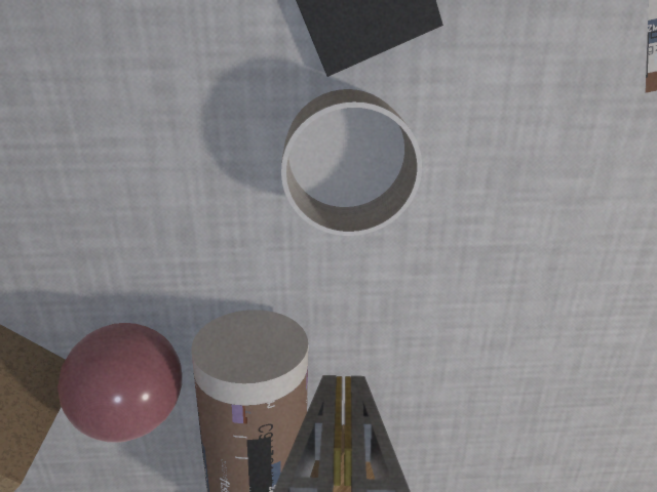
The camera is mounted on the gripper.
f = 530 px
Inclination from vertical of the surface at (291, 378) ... 44°
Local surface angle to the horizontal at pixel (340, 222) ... 89°
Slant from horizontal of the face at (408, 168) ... 88°
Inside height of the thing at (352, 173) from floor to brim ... 1.1 inches
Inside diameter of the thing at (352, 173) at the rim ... 2.5 inches
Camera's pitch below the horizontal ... 61°
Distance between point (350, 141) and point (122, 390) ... 6.9 inches
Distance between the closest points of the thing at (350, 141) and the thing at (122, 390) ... 4.5 inches
